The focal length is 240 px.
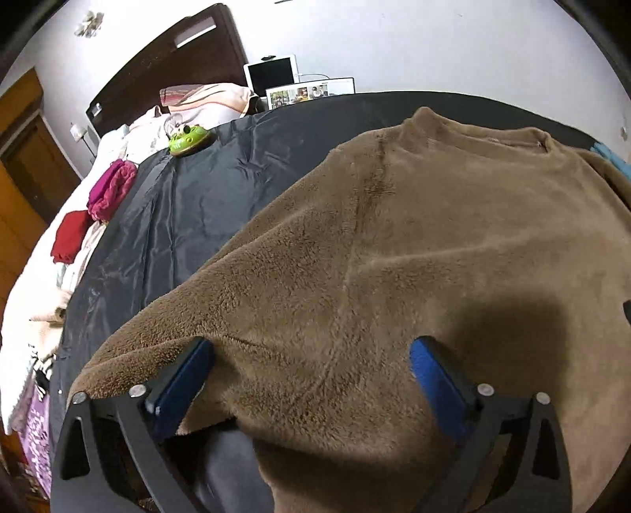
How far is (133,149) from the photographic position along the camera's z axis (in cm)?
87.2

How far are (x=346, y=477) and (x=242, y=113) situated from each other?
3.264ft

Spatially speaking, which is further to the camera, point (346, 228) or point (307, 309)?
point (346, 228)

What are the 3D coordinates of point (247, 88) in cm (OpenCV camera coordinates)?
(-25.1, -70.8, 73.8)

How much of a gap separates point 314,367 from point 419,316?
5.5 cm

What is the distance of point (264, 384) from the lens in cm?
10.0

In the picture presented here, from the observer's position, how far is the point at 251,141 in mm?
284

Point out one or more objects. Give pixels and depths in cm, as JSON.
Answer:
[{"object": "black sheet", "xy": [189, 205], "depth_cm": 23.0}]

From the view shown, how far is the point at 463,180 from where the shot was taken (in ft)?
0.512

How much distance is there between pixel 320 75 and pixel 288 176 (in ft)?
2.702

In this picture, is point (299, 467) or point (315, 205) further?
point (315, 205)

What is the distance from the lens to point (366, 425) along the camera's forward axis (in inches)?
3.39

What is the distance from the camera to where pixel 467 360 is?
94 millimetres

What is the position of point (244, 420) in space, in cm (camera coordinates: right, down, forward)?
(-3.1, 7.0, 9.5)

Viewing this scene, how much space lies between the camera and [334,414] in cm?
9.1

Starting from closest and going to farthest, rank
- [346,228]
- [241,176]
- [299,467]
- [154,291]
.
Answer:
[299,467] < [346,228] < [154,291] < [241,176]

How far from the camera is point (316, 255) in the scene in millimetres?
132

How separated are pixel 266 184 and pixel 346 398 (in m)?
0.193
